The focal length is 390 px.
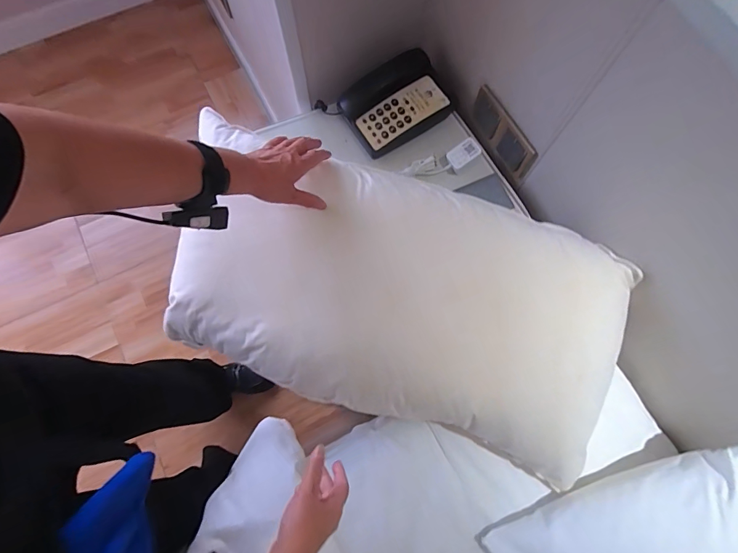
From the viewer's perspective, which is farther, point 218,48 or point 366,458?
point 218,48

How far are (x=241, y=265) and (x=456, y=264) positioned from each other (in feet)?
1.073

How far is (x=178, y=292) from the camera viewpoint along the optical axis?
25.43 inches

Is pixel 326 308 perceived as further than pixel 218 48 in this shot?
No

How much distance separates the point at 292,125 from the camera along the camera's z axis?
2.787 feet

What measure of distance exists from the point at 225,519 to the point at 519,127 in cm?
86.1

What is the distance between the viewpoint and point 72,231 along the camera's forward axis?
1430mm

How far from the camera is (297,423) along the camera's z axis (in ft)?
3.988

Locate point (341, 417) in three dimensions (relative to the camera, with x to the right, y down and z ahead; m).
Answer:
(-0.084, 0.433, 1.212)

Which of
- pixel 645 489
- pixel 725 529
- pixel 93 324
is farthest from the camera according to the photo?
pixel 93 324

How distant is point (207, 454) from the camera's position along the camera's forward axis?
1.077m

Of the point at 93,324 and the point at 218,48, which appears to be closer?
the point at 93,324

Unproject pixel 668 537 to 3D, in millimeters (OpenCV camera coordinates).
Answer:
(400, 348, 526)

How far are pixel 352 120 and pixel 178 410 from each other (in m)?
0.701

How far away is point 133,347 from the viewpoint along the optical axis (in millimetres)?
1292

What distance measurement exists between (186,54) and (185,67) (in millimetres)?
59

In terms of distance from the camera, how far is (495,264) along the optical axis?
0.587 meters

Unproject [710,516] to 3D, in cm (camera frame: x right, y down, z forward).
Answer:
(44.8, 31.5, 51.6)

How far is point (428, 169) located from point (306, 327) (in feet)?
1.375

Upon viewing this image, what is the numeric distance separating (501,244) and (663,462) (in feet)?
1.404

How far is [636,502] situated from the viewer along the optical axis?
0.573 meters

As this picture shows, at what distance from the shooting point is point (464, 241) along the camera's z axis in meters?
0.592

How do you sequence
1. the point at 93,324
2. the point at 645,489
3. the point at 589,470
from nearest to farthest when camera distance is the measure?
the point at 645,489 → the point at 589,470 → the point at 93,324
